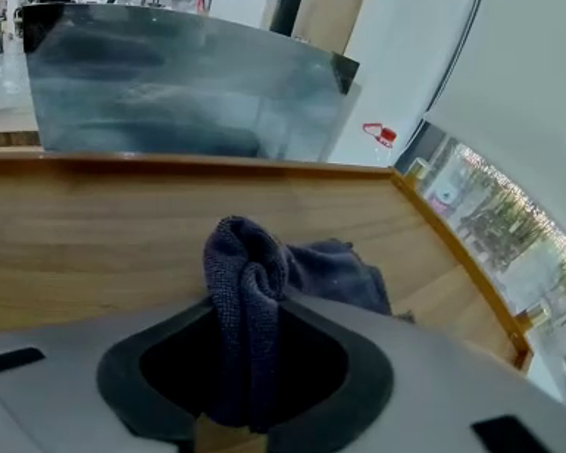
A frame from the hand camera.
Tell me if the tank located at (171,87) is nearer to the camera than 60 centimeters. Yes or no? yes
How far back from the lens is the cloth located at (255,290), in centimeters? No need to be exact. The camera is 9 centimeters from the cloth located at (255,290).
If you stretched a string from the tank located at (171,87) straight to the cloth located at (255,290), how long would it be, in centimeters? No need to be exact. Estimated: 29 centimeters.
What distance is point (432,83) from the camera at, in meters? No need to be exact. Maybe 0.42 meters.
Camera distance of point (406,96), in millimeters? Somewhere near 422 millimeters.
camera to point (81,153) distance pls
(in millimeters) Maybe 130 millimeters.
